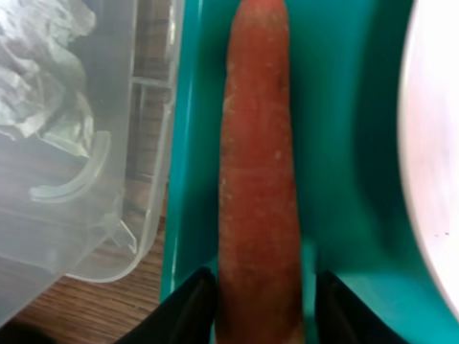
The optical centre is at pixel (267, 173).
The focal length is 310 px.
How far is the carrot from the fingertips along the camera's axes (x right, y down, z forward)? Express x, y, z in centimeters as the signed offset from the fingertips to it.

-0.1, -0.9, -1.9

